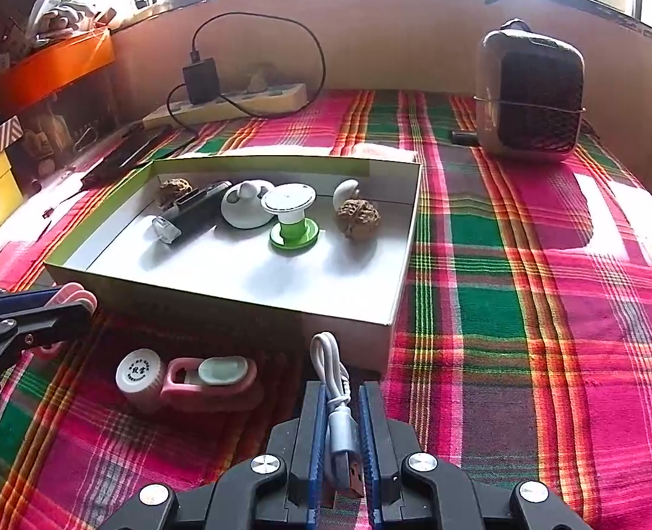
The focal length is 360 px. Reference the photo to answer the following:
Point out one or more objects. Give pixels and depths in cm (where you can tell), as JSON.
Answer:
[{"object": "pink case", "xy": [208, 393], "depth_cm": 14.4}, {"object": "coiled white USB cable", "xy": [340, 426]}, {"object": "black charger", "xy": [202, 81], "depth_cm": 47.6}, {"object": "white round jar", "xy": [139, 376], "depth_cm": 15.1}, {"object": "plaid cloth", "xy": [575, 320], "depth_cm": 17.3}, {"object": "small heater", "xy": [531, 91], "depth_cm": 26.9}]

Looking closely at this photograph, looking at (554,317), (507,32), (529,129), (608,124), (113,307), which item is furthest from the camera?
(608,124)

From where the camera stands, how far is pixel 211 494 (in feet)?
0.223

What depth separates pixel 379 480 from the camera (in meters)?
0.069

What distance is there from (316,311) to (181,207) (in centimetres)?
16.2

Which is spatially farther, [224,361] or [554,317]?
[554,317]

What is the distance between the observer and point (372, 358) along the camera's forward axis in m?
0.156

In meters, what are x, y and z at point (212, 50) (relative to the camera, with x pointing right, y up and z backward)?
(-0.197, 0.379, -0.531)

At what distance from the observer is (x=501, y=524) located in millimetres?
55

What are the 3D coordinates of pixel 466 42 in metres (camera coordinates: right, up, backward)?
(0.210, 0.351, -0.453)

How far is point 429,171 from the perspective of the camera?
30.8 cm

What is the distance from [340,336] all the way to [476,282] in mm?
99

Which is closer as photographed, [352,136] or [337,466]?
[337,466]

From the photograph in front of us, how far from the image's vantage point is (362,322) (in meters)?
0.142

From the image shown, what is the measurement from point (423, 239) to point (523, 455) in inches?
5.97

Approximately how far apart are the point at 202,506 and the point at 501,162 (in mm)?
365

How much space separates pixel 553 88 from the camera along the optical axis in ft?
0.861

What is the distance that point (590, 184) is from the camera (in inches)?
11.55
